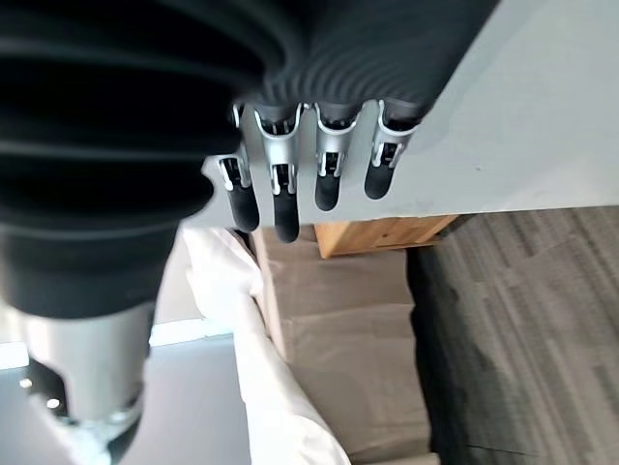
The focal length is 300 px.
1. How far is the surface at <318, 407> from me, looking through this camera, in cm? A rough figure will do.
77 cm from the camera.
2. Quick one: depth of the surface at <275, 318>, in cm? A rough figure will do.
Its depth is about 86 cm.
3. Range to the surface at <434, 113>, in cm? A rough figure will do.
17 cm from the camera.
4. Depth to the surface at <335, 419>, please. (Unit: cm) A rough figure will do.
It's about 76 cm away.
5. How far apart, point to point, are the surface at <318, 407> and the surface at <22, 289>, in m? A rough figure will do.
It's about 0.82 m.
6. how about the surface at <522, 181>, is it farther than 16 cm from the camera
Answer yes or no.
yes
